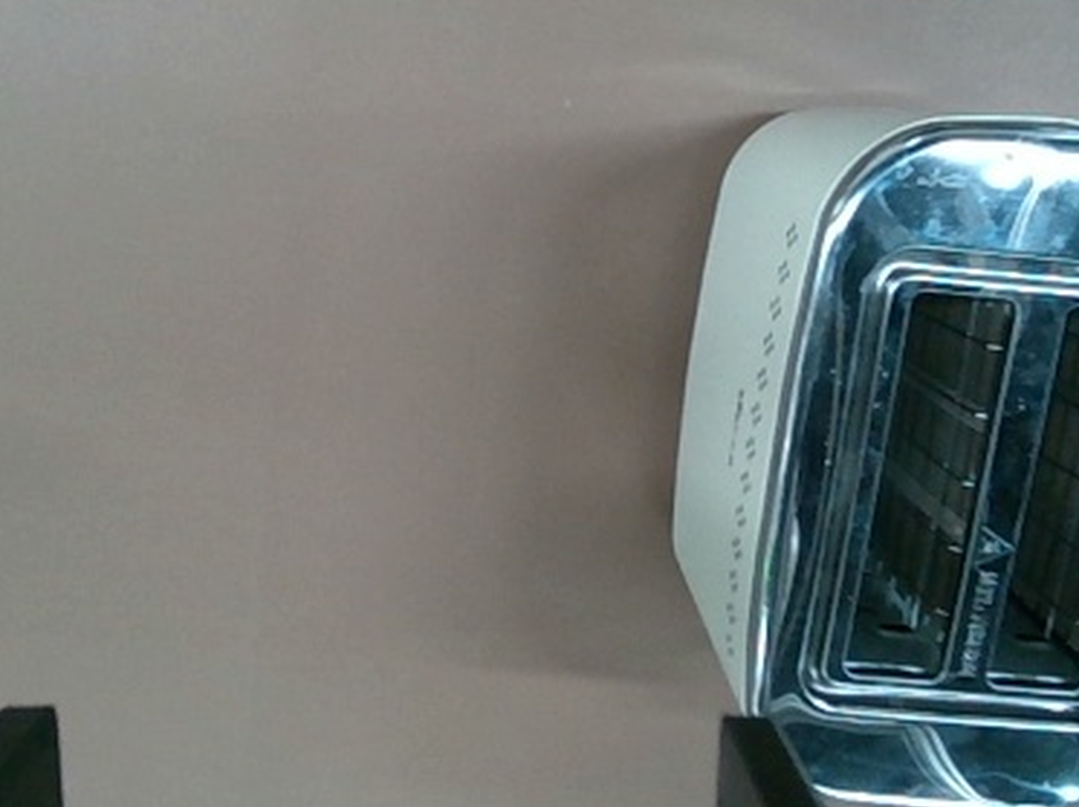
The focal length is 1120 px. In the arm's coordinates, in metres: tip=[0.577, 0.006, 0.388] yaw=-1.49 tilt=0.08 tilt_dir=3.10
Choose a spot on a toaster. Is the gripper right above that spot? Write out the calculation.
Toaster: pixel (976, 325)
Going straight down, the gripper lands at: (451, 303)
Error right in the picture: about 0.184 m
Error up in the picture: about 0.017 m
Picture right, in the arm's axes = (cos(yaw), sin(yaw)) = (cos(-1.49), sin(-1.49)) = (0.081, -0.997)
Picture up, in the arm's axes = (-sin(yaw), cos(yaw)) = (0.997, 0.081)
Move = error right * picture right + error up * picture up = 0.184 * (0.081, -0.997) + 0.017 * (0.997, 0.081) = (0.032, -0.182) m
Target = tip + move = (0.577, 0.006) + (0.032, -0.182) = (0.609, -0.176) m
Length of the move = sqrt(0.032^2 + (-0.182)^2) = 0.185 m
Lined up (within 0.02 m)? 0.185 >= 0.02, so no
